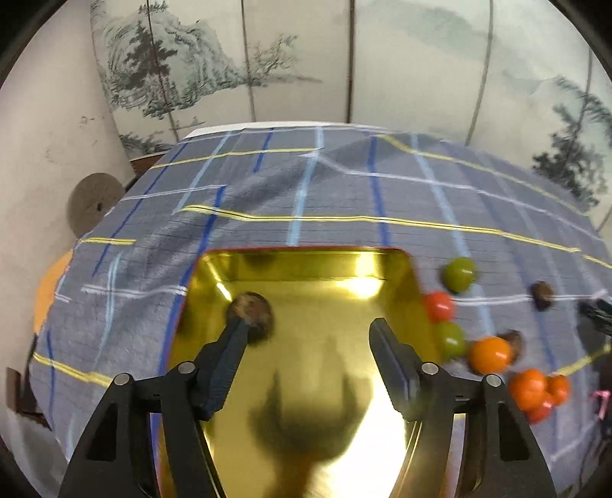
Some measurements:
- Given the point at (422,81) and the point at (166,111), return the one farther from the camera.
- the point at (166,111)
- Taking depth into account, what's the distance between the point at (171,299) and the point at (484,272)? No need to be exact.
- about 34 cm
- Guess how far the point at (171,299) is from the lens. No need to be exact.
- about 20 cm
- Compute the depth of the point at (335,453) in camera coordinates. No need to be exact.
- about 13 cm
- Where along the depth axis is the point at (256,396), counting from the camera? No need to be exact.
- about 15 cm
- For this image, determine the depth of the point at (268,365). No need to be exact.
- about 17 cm
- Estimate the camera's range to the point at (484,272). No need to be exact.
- about 22 cm
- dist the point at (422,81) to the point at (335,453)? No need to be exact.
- about 95 cm
